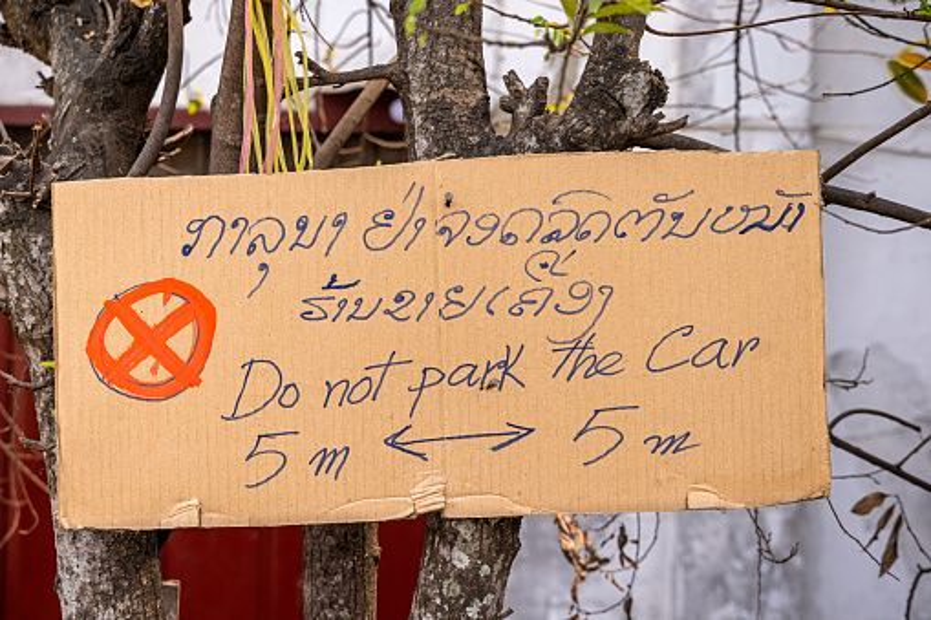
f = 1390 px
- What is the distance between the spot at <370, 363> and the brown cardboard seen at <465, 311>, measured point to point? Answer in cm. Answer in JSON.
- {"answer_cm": 8.2}
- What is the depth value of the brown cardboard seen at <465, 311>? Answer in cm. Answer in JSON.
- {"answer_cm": 105.7}
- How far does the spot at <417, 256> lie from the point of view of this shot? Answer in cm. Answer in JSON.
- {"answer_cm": 105.9}
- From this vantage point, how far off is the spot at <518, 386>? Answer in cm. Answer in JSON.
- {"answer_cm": 105.4}
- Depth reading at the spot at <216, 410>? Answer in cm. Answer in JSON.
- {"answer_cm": 105.7}
